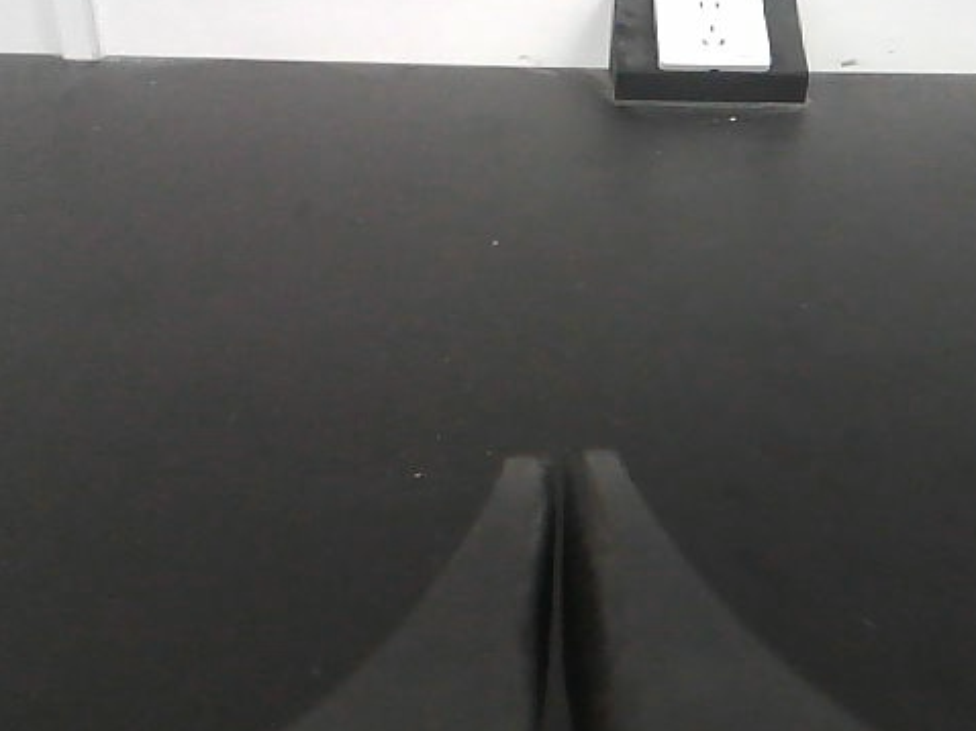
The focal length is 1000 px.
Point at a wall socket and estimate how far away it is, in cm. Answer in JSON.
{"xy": [711, 27], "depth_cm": 78.1}
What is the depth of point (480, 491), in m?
0.36
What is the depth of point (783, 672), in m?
0.07
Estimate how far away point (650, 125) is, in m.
0.72
